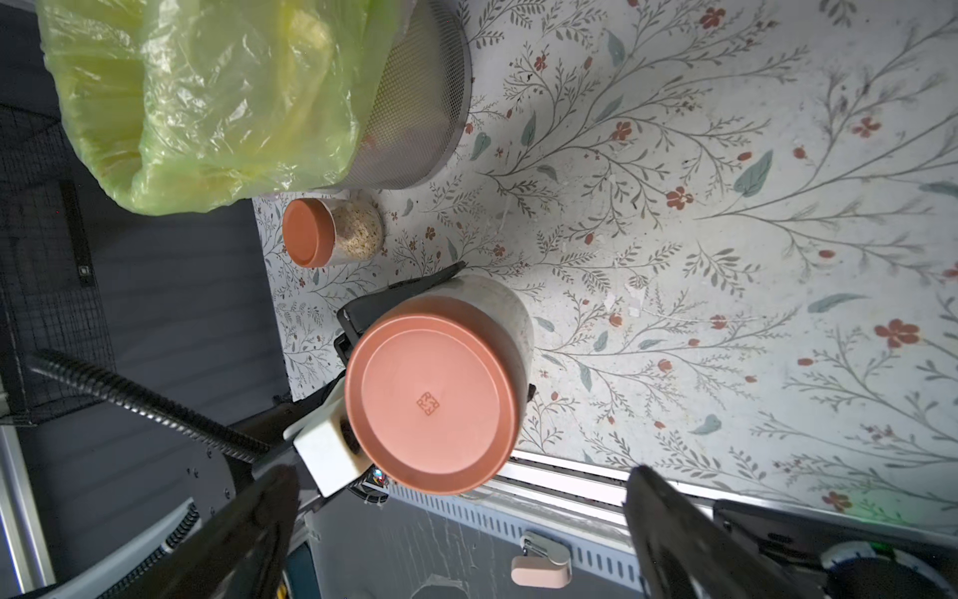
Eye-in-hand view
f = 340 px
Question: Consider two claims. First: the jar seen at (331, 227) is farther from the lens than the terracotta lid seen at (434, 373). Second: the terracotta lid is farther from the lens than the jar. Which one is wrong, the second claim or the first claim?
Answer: the second claim

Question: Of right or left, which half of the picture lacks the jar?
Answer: right

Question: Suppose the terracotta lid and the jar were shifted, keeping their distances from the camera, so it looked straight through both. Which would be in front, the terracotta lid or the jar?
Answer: the terracotta lid

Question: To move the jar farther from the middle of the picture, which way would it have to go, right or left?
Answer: left

